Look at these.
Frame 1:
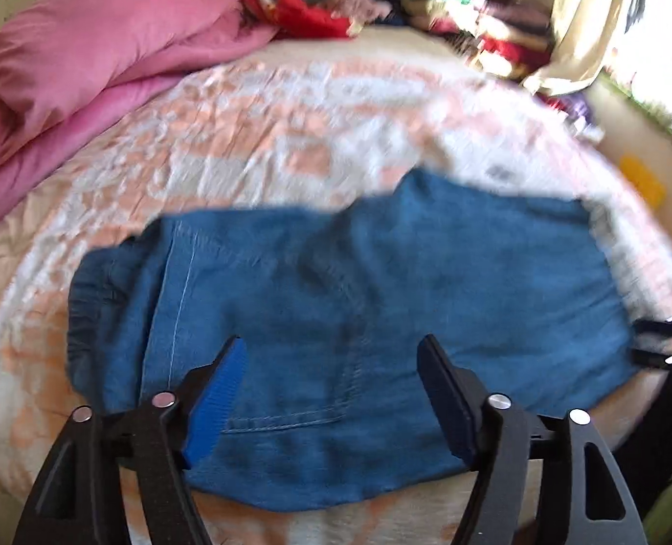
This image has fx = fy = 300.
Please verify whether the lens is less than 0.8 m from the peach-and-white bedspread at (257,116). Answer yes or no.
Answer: Yes
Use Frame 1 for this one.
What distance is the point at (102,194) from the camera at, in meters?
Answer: It's about 0.247 m away.
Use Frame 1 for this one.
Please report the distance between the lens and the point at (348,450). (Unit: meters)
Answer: Looks like 0.132 m.
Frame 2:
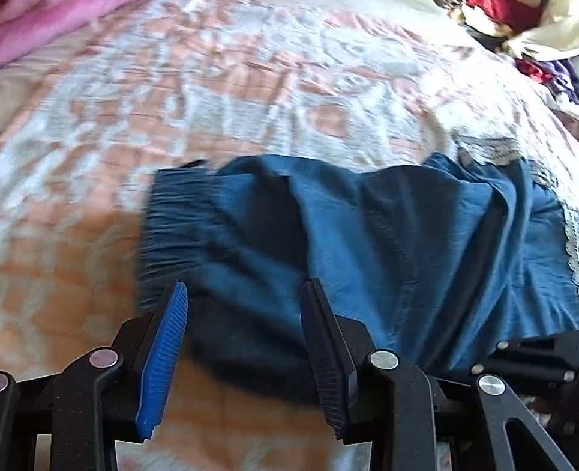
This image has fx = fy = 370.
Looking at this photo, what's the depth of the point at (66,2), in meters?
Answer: About 0.372 m from the camera.
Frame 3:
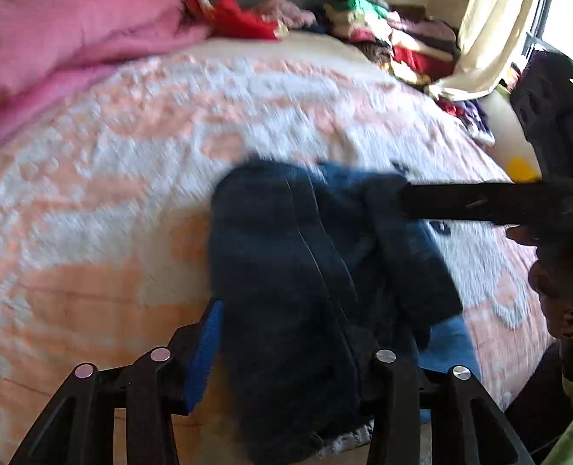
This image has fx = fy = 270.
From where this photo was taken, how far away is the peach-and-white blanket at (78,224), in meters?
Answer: Roughly 0.169 m.
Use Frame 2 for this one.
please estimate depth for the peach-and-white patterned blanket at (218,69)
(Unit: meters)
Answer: It's 0.385 m away.
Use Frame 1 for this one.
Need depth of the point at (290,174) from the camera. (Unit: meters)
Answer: I'd say 0.266 m.
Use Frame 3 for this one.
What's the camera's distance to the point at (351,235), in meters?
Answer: 0.144 m or so.
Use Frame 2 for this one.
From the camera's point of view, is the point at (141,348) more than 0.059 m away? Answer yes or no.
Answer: Yes
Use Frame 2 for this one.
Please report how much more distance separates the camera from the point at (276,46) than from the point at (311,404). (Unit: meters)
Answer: It's 0.250 m farther away.
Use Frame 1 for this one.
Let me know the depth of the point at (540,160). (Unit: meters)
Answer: Close to 0.360 m.
